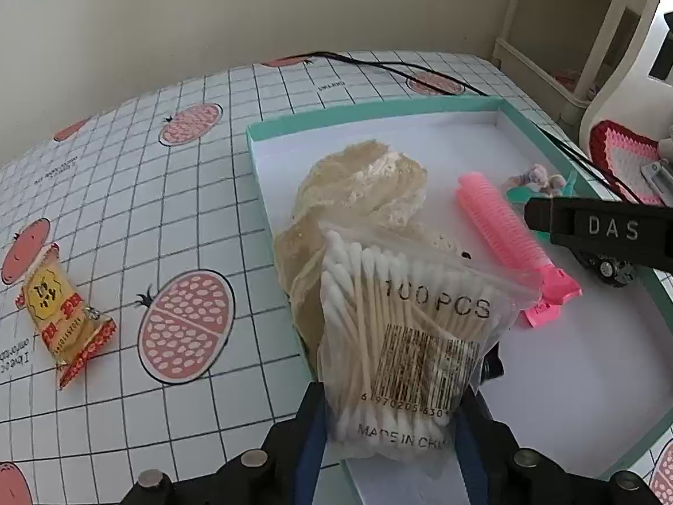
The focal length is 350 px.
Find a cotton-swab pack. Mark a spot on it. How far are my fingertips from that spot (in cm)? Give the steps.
Where the fingertips would meet: at (386, 394), depth ≈ 13.1 cm
Cotton-swab pack: at (412, 315), depth ≈ 11.4 cm
Forward = object depth − fingertip depth = 11.4 − 13.1 = -1.7 cm
Right of the fingertips ≈ 0.8 cm
Down from the fingertips ≈ -3.1 cm
Straight-line distance = √(forward² + right² + down²) = √((-1.7)² + 0.8² + (-3.1)²) = 3.6 cm
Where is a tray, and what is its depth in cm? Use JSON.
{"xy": [594, 385], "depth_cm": 18.3}
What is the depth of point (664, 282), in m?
0.24
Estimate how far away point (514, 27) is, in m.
0.42
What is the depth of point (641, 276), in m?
0.21
